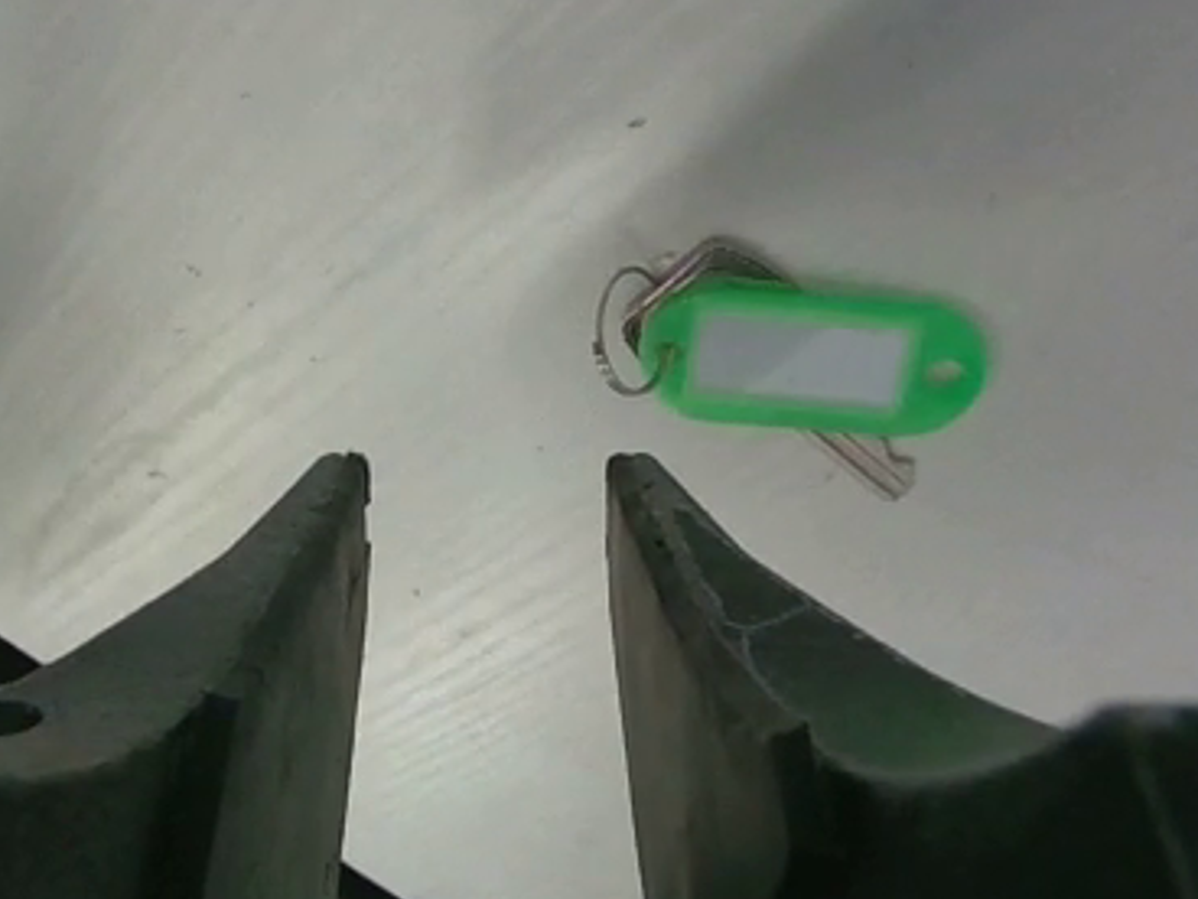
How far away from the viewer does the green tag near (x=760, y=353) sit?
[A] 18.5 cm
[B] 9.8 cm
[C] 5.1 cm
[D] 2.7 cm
[A] 18.5 cm
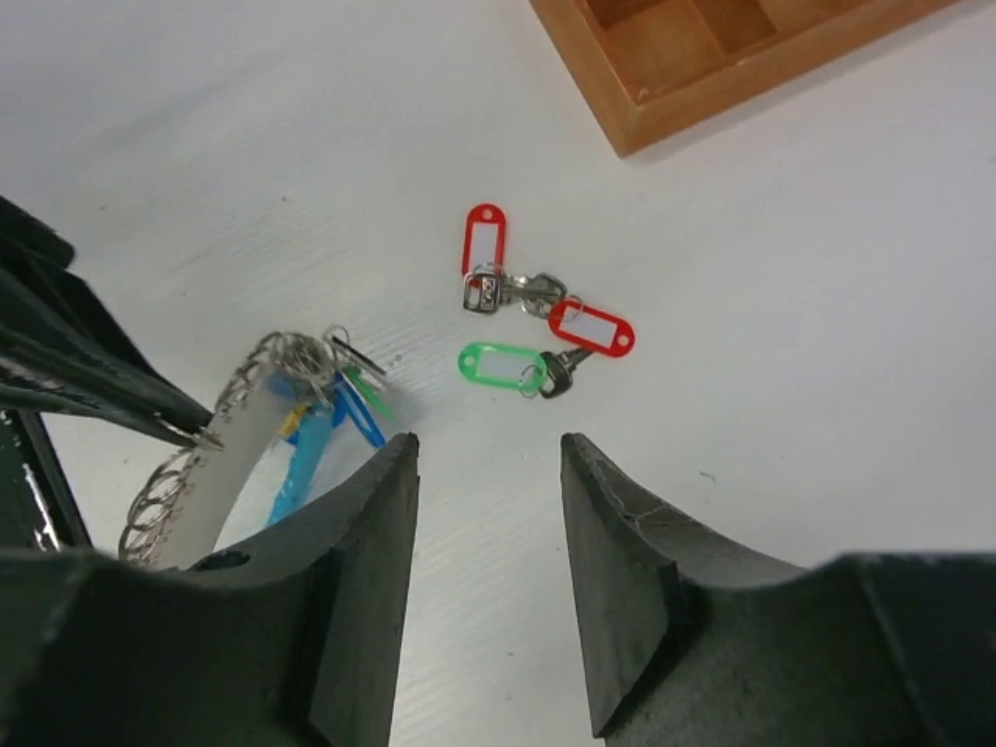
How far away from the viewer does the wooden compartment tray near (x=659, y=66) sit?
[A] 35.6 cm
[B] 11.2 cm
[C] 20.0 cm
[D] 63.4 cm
[A] 35.6 cm
